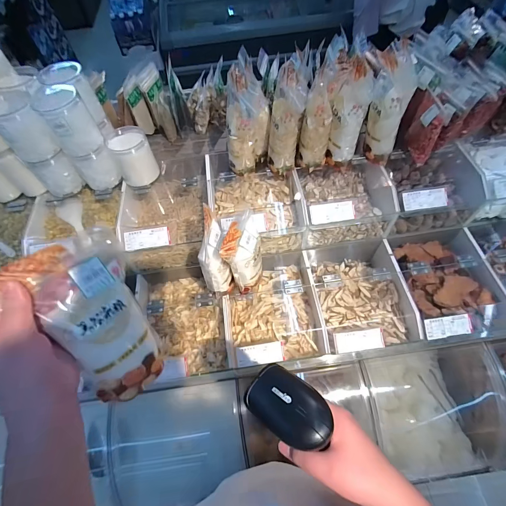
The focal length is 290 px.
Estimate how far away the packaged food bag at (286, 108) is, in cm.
58.6
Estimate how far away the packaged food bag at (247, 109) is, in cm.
59.2
